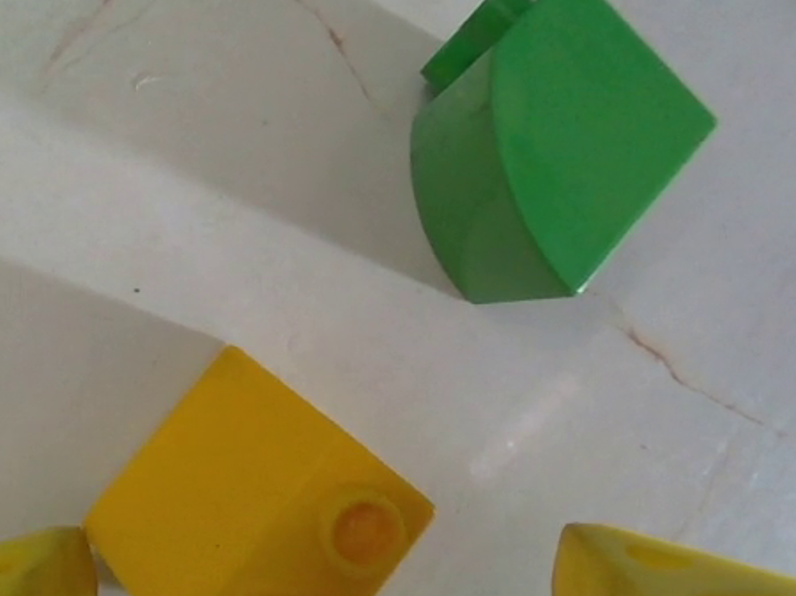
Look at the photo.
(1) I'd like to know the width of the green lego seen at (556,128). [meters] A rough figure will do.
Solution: 0.04 m
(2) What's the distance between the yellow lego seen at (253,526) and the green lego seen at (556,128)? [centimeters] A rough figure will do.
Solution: 6 cm
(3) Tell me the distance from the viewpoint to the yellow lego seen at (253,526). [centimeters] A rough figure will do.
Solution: 8 cm
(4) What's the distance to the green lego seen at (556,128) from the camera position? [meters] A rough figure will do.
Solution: 0.08 m
